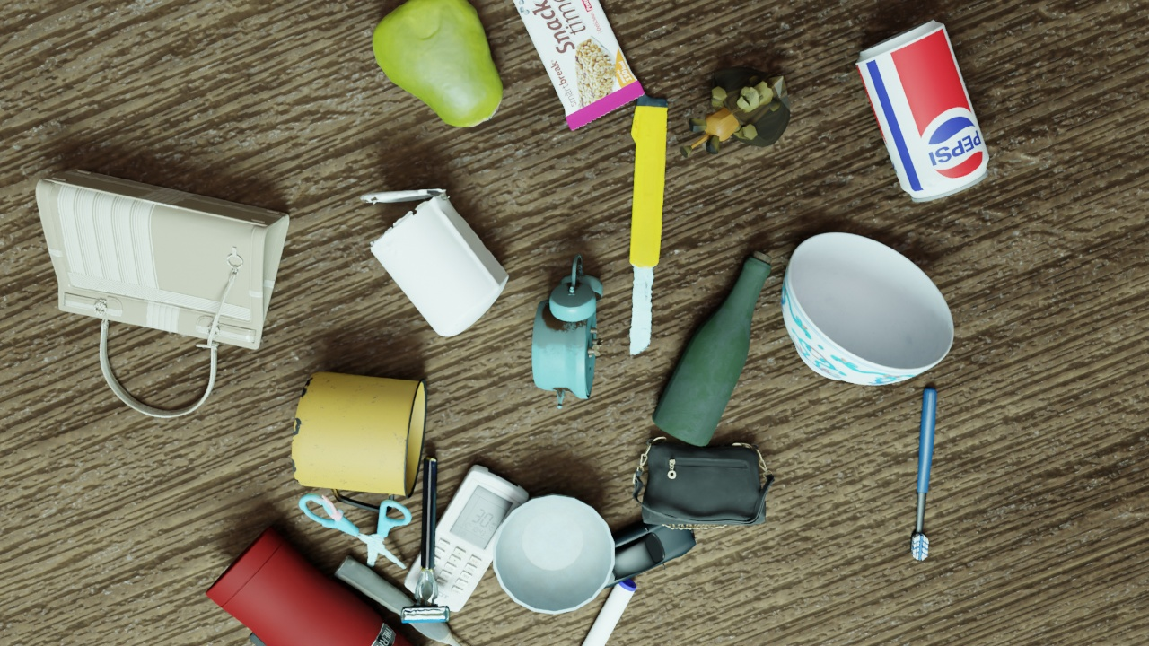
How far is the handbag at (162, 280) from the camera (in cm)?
69.6
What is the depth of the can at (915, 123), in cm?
67.8
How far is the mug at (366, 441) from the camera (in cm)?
69.7
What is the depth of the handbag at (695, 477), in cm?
73.6
